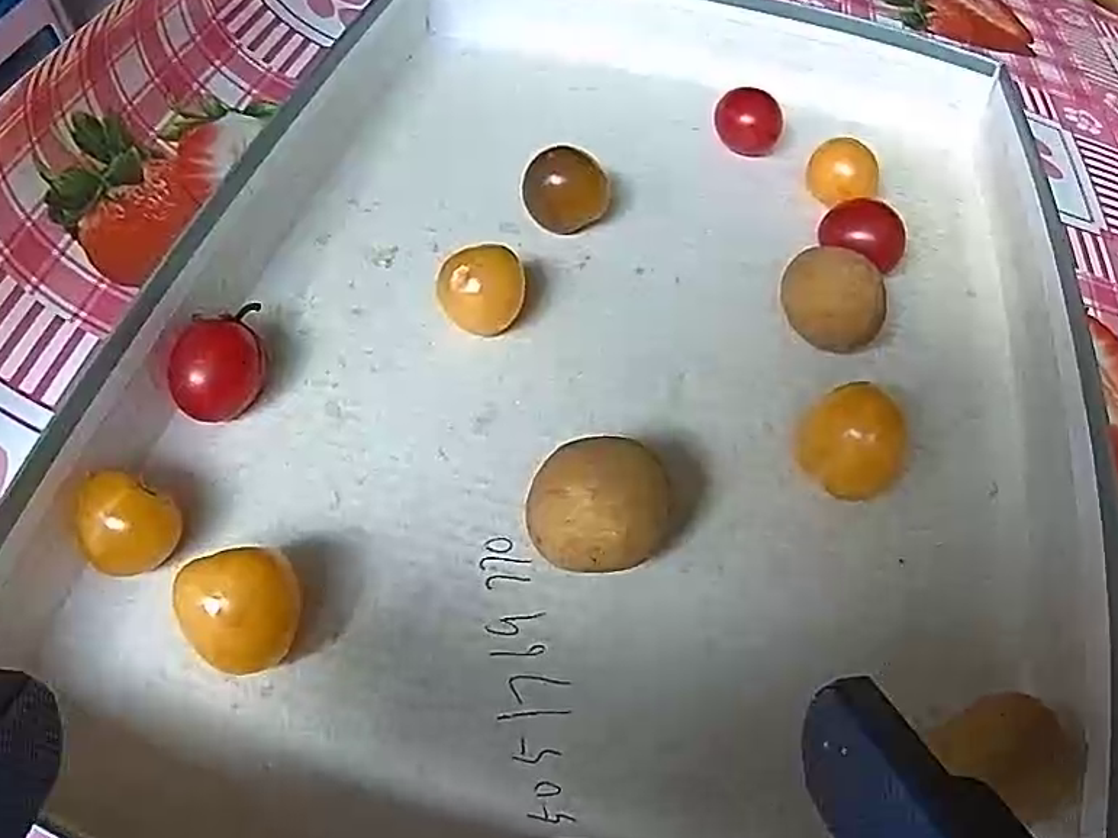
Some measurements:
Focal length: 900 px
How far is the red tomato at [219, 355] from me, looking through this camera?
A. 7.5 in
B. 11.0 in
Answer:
A.
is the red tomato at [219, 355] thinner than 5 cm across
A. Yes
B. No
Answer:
A.
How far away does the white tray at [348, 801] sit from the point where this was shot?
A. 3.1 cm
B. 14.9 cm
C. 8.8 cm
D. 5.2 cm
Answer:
B.
